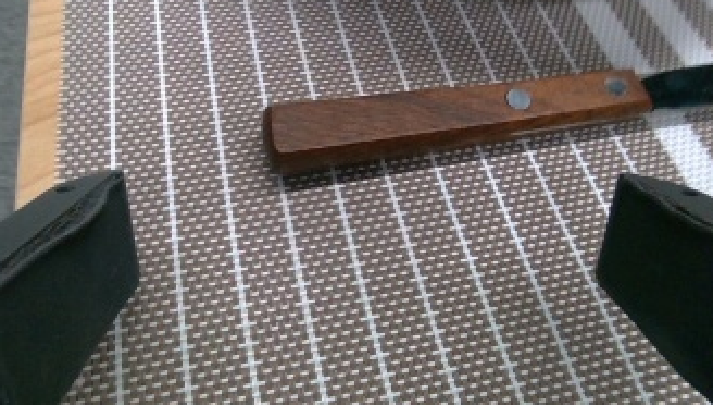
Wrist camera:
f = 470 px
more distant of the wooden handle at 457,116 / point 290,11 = point 290,11
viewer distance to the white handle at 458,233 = not found
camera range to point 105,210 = 7.5 centimetres
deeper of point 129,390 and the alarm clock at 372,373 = not in view
